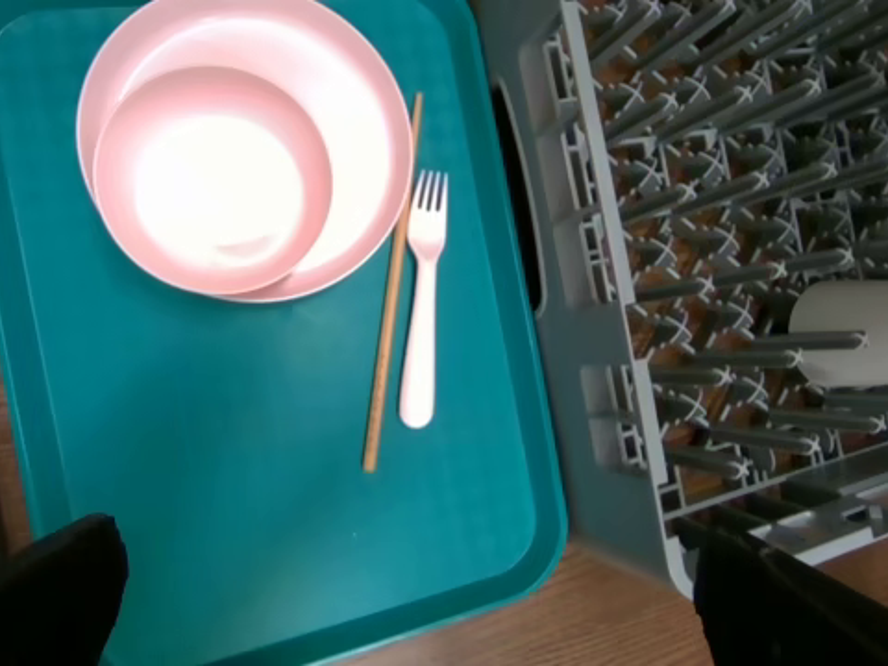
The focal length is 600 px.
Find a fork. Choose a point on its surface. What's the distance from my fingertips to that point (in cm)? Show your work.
Where the fingertips would meet: pixel (406, 547), depth ≈ 9.5 cm
Fork: pixel (430, 213), depth ≈ 38.1 cm
Forward = object depth - fingertip depth = 38.1 - 9.5 = 28.6 cm
Right of the fingertips ≈ 1.2 cm
Down from the fingertips ≈ -11.0 cm
Straight-line distance = √(forward² + right² + down²) = √(28.6² + 1.2² + (-11.0)²) = 30.7 cm
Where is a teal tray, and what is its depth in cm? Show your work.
Location: (191, 396)
Edges: (1, 357), (517, 259)
Span in pixels = √((517 - 1)² + (357 - 259)²) = 525 px
Real span ≈ 29.9 cm
Distance = focal length × real span / span in pixels = 600 × 29.9 / 525 = 34.2 cm
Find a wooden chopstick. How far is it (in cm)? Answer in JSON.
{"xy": [417, 113], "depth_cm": 38.7}
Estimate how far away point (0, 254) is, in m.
0.316
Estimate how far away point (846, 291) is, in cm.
39.9
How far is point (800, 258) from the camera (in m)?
0.414
